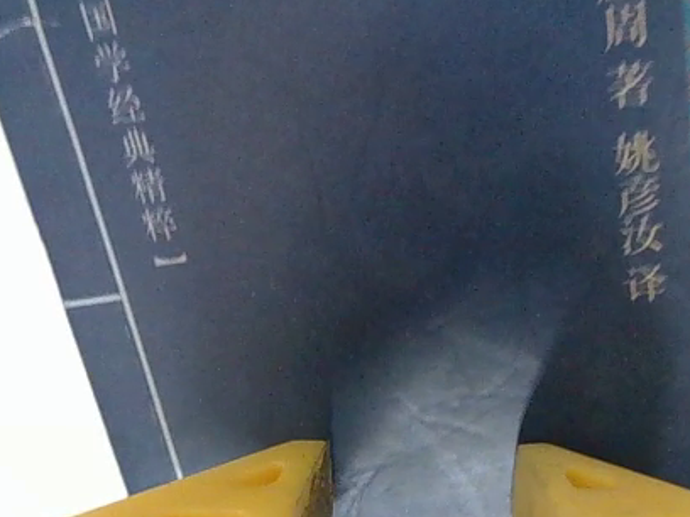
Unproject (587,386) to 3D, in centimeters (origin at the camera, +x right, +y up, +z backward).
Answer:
(3.2, -1.7, -8.5)

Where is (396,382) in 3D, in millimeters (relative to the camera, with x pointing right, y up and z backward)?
(7, -18, -94)

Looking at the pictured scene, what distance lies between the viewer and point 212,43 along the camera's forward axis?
85 mm

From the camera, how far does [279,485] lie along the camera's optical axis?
7.8cm

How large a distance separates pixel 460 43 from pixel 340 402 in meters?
0.052

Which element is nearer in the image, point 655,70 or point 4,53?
point 655,70

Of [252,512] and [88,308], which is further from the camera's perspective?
[88,308]

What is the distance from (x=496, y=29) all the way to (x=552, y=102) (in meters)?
0.011

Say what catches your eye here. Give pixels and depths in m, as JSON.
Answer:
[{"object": "dark blue book", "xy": [384, 134], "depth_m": 0.082}]

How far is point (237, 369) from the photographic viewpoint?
0.100 m

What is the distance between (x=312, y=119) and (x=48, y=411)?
0.215 feet

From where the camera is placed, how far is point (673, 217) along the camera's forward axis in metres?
0.075

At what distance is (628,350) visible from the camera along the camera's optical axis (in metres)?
0.082

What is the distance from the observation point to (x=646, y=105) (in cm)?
7.3

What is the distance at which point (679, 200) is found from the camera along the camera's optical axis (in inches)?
2.94

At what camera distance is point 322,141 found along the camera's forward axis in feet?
0.280

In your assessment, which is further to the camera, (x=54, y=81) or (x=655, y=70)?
(x=54, y=81)

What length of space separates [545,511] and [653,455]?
2.3 centimetres
